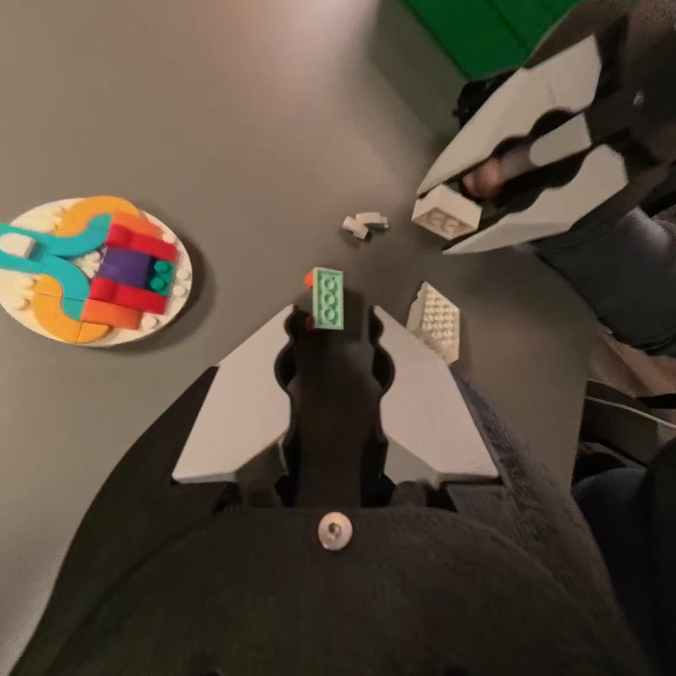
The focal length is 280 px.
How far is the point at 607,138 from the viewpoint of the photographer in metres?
0.14

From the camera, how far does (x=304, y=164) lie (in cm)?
18.8

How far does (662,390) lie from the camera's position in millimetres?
1835

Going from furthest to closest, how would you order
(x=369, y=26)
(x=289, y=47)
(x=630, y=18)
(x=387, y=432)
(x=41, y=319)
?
1. (x=369, y=26)
2. (x=289, y=47)
3. (x=630, y=18)
4. (x=41, y=319)
5. (x=387, y=432)

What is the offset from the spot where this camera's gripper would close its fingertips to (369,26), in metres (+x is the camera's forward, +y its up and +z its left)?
(0.112, 0.275, -0.029)

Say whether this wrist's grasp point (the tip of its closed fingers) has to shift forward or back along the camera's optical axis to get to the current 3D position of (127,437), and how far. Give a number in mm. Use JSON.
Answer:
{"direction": "back", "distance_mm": 40}

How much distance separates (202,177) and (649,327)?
0.41 m

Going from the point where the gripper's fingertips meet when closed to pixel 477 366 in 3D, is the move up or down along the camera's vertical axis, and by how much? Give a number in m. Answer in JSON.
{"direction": "down", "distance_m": 0.036}

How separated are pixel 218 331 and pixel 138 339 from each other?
0.03 m

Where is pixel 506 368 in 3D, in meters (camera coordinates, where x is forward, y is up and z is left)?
(0.219, -0.023, -0.130)

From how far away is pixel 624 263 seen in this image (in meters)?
0.25

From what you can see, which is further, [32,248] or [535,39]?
[535,39]

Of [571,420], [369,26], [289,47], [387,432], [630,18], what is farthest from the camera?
[369,26]

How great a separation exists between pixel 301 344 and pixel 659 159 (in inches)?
8.11

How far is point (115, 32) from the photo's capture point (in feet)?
0.51

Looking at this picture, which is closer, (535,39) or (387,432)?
(387,432)

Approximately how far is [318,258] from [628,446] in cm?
50.3

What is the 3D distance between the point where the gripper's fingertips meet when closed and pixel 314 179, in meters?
0.10

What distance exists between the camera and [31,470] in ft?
0.32

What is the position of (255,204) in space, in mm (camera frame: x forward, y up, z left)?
(165, 78, 48)

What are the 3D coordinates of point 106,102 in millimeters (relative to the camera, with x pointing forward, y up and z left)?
(144, 119, 117)

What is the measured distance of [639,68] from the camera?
0.13m

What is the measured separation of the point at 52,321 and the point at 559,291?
0.37m

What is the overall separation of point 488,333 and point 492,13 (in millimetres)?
314

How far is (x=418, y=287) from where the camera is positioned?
0.20m

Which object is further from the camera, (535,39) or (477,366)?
(535,39)

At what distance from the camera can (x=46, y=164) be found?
12.6 cm
